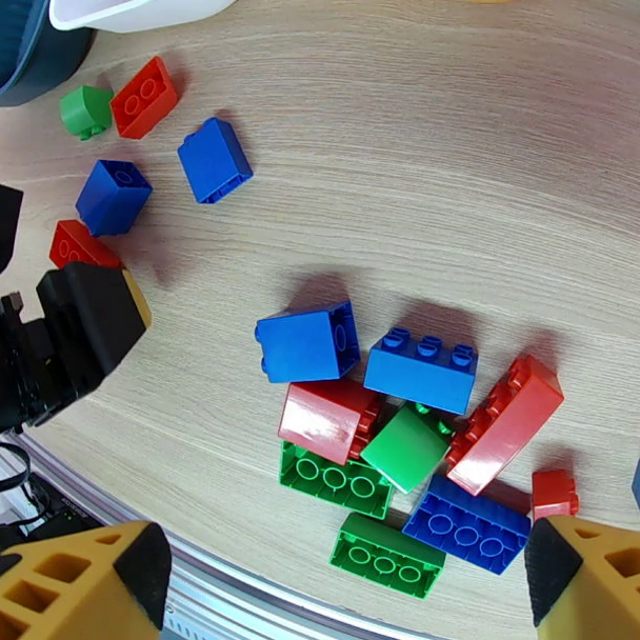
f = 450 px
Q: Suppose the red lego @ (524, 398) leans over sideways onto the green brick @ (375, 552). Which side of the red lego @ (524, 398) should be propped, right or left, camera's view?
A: left
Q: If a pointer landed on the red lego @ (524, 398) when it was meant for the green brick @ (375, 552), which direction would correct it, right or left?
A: left
